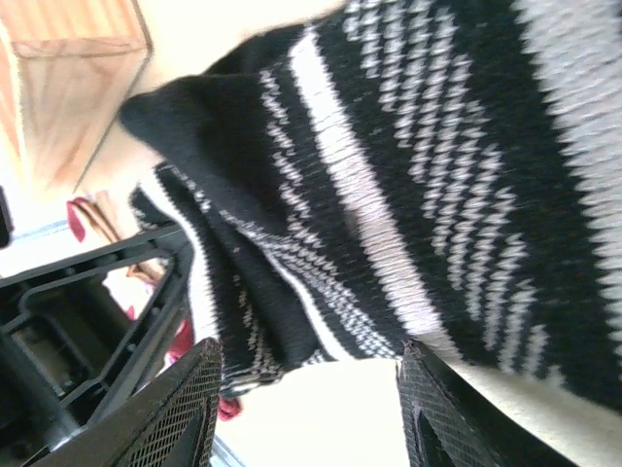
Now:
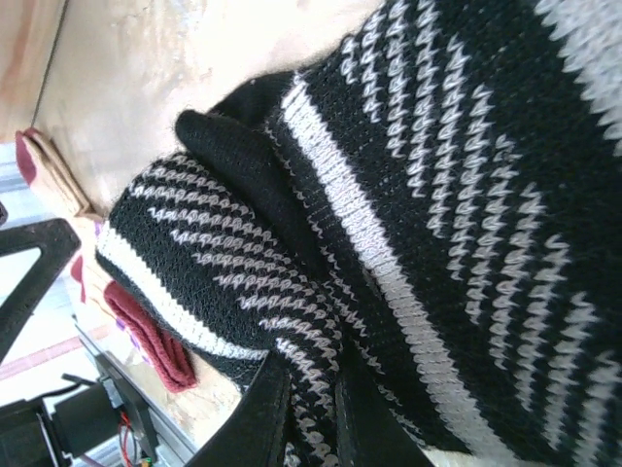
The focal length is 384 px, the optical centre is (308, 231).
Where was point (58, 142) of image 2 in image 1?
[101, 206]
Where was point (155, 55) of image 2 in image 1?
hidden
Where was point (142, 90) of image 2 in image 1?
hidden
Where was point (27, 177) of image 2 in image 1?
[78, 236]
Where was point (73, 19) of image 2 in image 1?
[116, 138]
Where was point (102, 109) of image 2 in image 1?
hidden
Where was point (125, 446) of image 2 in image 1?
hidden
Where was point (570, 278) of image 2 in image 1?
on the gripper
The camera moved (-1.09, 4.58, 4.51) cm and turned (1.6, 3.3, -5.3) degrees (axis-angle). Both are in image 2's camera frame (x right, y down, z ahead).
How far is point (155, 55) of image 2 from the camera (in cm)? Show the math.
In image 1: hidden, so can't triangulate
Depth by eye ≈ 14.4 cm
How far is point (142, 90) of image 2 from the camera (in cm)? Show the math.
In image 1: hidden, so can't triangulate
Depth by eye ≈ 16.2 cm
